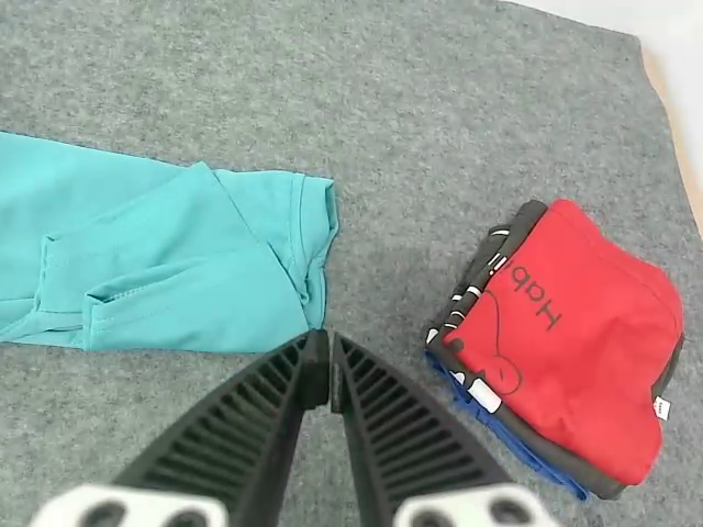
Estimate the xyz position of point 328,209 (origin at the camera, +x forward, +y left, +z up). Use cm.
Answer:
(34.9, 2.4, 3.9)

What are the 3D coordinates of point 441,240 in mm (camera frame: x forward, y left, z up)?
(394, -63, 18)

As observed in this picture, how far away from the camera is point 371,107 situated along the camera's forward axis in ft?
1.38

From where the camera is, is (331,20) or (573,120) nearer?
(331,20)

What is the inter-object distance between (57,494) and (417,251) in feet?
0.89

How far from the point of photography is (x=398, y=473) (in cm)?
8.5

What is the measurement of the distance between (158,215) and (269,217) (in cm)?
6.9

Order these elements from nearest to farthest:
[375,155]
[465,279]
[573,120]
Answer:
1. [465,279]
2. [375,155]
3. [573,120]

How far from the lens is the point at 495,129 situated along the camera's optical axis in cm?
45.7

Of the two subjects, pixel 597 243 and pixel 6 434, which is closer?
pixel 6 434

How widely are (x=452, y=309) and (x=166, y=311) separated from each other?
190 millimetres

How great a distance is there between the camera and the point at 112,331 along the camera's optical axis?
0.28 metres

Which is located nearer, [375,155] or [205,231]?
[205,231]

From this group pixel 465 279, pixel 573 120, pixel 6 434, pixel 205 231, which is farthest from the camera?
pixel 573 120

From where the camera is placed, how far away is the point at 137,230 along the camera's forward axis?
0.31 m

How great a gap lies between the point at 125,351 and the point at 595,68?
0.53 meters

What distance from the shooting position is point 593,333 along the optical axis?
349mm

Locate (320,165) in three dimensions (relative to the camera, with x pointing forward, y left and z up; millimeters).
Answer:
(385, 33, 77)

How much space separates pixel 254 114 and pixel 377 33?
15.4cm

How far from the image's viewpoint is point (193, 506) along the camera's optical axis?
7.3 cm

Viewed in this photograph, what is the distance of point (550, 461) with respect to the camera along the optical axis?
31.9cm

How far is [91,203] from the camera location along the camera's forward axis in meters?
0.31

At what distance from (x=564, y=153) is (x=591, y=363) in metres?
0.23
